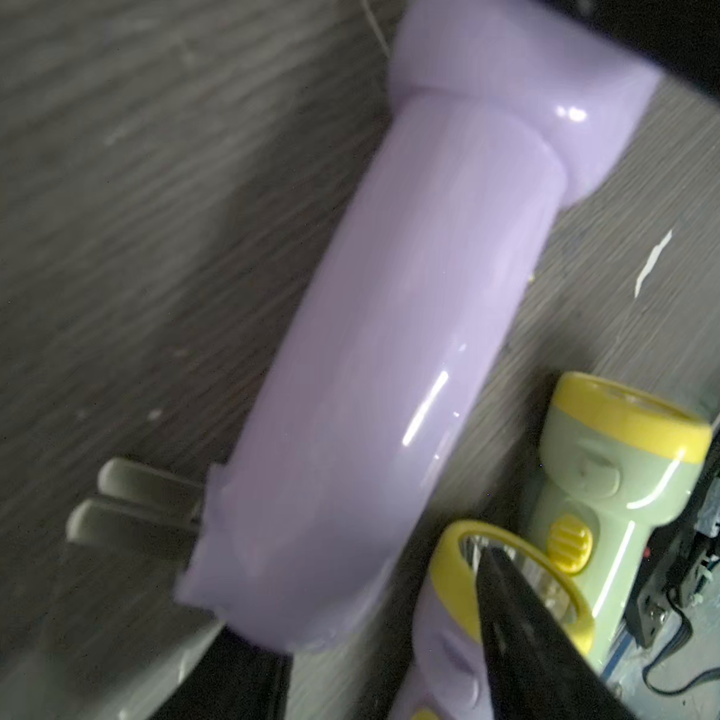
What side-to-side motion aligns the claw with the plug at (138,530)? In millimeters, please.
47 millimeters to the left.

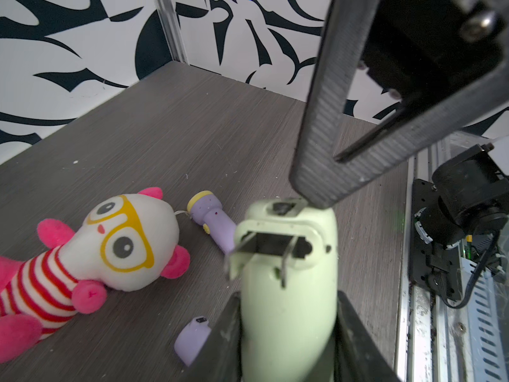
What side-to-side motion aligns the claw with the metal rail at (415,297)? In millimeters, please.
189 millimeters to the right.

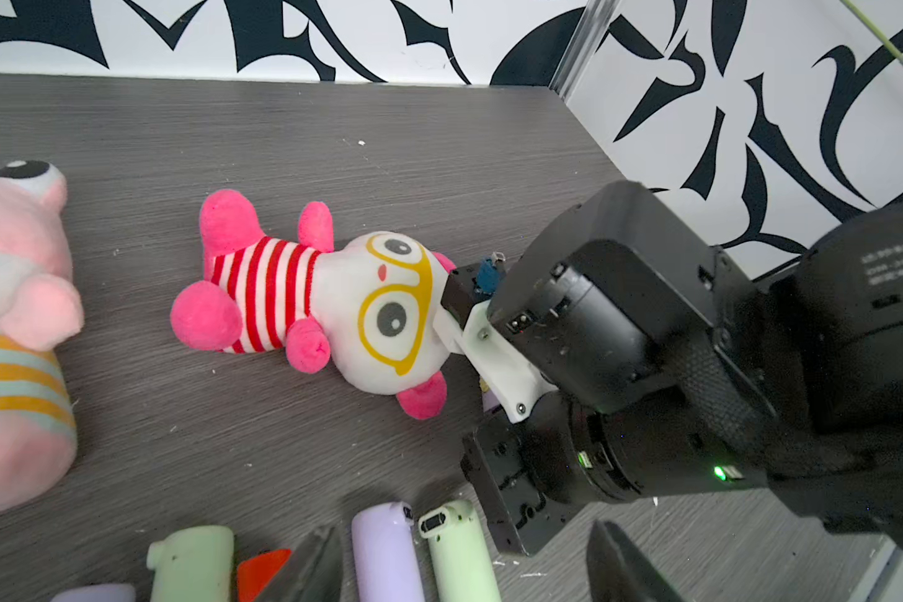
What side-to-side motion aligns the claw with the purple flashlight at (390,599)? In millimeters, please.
38 millimeters to the left.

